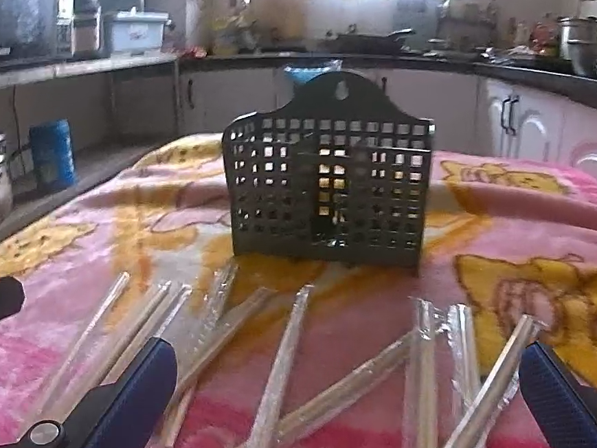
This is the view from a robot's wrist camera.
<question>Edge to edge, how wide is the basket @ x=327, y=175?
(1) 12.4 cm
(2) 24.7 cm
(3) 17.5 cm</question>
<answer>3</answer>
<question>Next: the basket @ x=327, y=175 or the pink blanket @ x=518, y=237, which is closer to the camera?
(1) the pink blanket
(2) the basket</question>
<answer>2</answer>
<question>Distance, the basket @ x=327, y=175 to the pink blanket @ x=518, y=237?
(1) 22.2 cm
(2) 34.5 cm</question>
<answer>1</answer>
